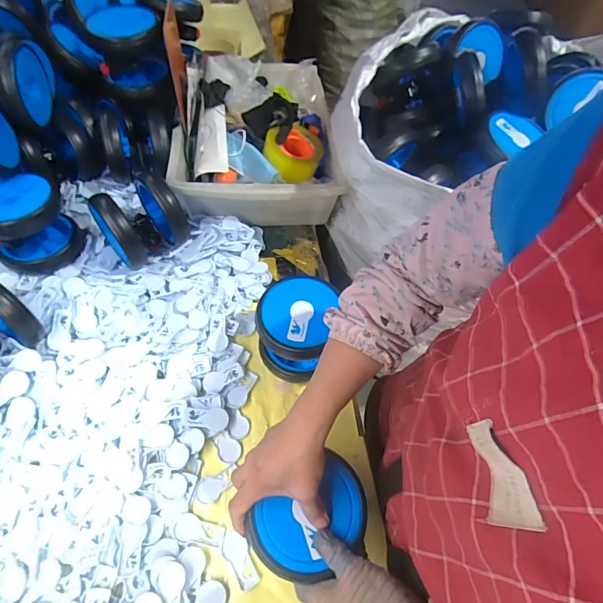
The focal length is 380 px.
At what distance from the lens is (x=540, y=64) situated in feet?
1.97

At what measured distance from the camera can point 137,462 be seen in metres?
0.52

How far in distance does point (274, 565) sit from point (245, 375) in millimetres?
272

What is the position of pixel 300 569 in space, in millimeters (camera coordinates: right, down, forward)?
(-1, 272, 389)

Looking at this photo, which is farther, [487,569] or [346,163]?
[346,163]

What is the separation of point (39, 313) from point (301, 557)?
0.56 metres

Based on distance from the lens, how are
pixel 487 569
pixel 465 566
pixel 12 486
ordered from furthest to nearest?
pixel 12 486 > pixel 465 566 > pixel 487 569

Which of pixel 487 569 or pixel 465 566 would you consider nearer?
pixel 487 569

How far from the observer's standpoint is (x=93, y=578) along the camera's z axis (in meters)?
0.45

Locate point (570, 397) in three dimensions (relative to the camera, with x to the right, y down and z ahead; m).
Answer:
(0.133, 0.047, 0.190)

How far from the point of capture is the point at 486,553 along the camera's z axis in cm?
23.8

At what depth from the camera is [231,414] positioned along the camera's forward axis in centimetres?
57.8

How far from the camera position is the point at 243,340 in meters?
0.65

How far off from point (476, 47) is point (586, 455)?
0.75m

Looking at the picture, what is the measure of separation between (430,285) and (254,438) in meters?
0.35

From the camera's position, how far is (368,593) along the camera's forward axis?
1.130 ft

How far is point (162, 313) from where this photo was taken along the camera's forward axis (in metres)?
0.64

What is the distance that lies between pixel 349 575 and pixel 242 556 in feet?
0.61

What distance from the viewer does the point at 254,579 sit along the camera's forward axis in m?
0.47

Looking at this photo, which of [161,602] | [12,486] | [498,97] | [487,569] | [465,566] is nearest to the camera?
[487,569]

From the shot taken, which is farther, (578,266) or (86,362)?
(86,362)

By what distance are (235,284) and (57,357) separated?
0.30 m

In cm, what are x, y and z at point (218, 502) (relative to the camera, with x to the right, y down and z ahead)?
(-11.1, 27.1, 51.6)
